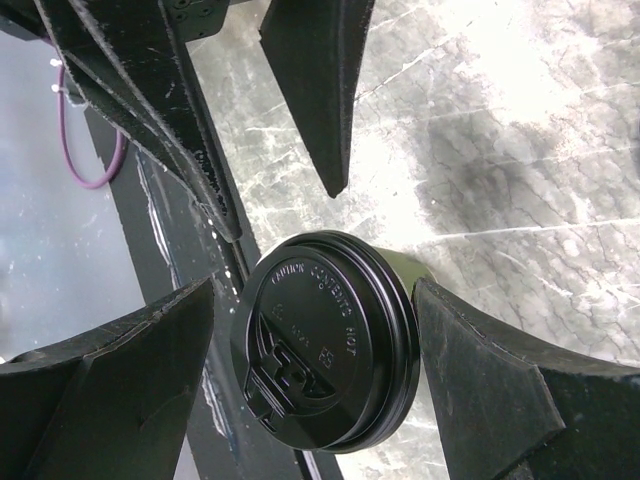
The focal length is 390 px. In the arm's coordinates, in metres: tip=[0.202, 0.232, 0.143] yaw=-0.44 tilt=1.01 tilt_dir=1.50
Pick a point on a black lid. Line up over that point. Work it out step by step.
Black lid: pixel (325, 349)
Where the gripper would land: (318, 285)
Offset right in the picture ~ 0.002 m
Offset up in the picture ~ -0.025 m
Picture right, in the arm's axes = (cos(yaw), sin(yaw)) = (cos(-0.44), sin(-0.44)) = (0.905, -0.426)
Picture up, in the arm's axes = (-sin(yaw), cos(yaw)) = (0.426, 0.905)
Move = offset right * picture right + offset up * picture up = 0.002 * (0.905, -0.426) + (-0.025) * (0.426, 0.905) = (-0.009, -0.023) m
New position = tip + move = (0.202, 0.232) + (-0.009, -0.023) = (0.193, 0.209) m
Distance to move = sqrt((-0.009)**2 + (-0.023)**2) = 0.025 m
Lined up to begin with (within 0.02 m)? 0.025 >= 0.02, so no
